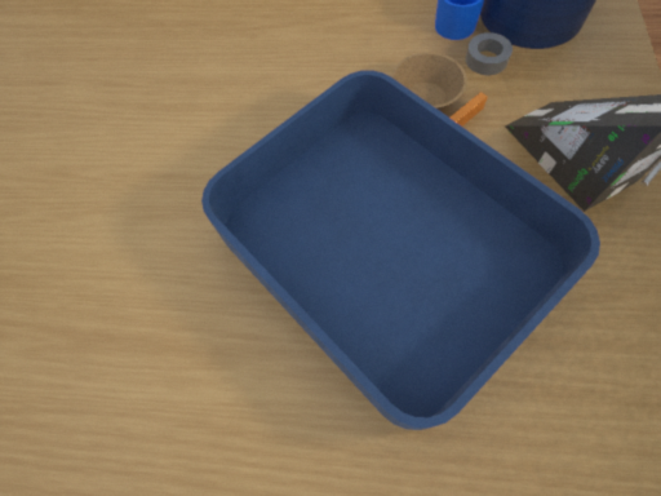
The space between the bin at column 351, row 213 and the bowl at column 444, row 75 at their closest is 0.006 meters.
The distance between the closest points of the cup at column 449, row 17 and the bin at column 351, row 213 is 0.153 meters.
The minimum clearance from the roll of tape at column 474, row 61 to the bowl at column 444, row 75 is 0.038 meters.
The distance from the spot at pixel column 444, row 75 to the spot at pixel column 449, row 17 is 0.087 meters.
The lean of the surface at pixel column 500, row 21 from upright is 1°.
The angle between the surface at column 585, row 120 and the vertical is 44°.
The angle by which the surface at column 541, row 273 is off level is 0°.
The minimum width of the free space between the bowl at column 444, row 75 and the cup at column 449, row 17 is 0.067 meters.
